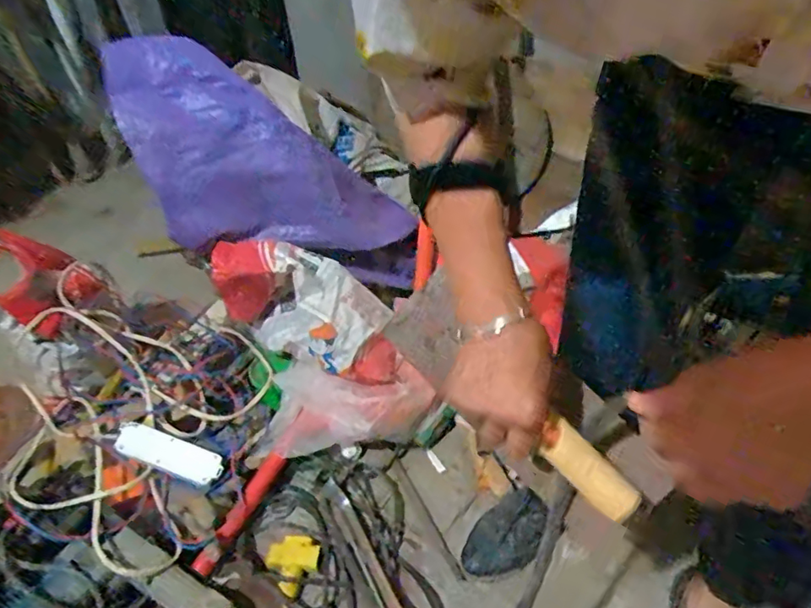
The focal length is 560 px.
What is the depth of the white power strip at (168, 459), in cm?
91.8
